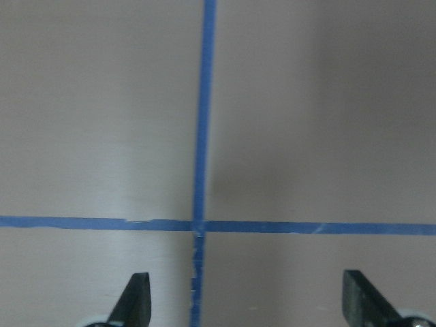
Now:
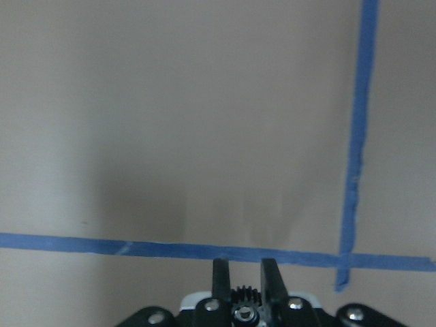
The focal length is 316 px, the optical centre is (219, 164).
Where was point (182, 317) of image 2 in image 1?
on the gripper
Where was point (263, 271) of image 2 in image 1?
on the gripper
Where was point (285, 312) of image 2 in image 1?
on the gripper
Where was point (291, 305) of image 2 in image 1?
on the gripper
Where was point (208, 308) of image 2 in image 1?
on the gripper
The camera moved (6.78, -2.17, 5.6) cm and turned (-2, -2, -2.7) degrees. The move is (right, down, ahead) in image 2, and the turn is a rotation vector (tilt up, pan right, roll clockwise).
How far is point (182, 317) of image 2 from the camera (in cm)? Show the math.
In image 1: it moves with the camera, so can't triangulate
Depth ≈ 11.5 cm
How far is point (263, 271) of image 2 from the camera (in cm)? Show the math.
In image 1: it moves with the camera, so can't triangulate
Depth ≈ 14.5 cm
